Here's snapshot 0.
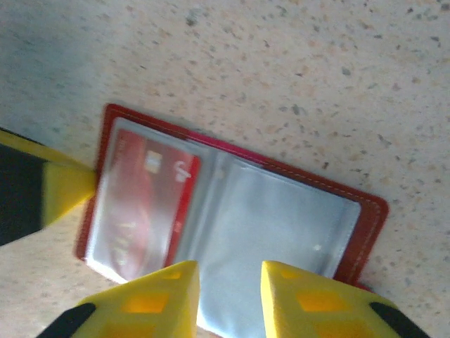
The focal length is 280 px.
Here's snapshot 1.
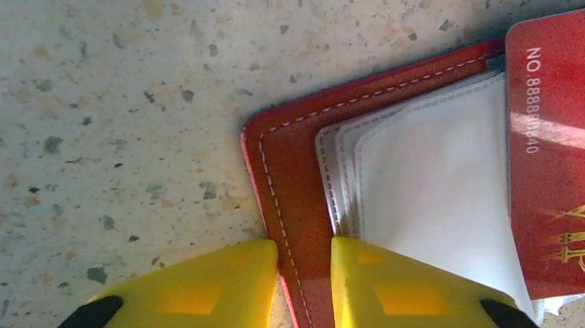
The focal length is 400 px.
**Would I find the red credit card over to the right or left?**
right

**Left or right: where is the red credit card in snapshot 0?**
left

